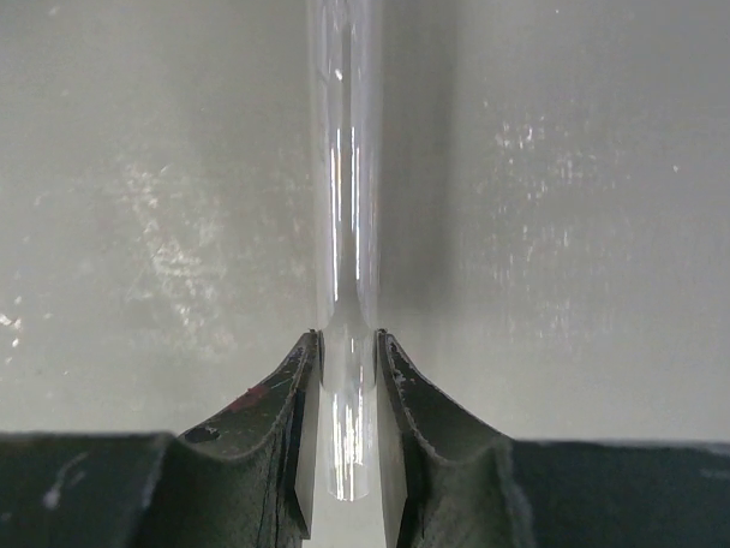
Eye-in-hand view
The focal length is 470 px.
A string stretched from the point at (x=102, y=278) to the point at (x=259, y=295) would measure 0.06 m.
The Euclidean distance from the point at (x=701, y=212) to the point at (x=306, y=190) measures 0.12 m.
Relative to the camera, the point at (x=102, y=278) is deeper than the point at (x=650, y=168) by 0.04 m.
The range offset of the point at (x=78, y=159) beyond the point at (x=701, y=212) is 0.02 m.
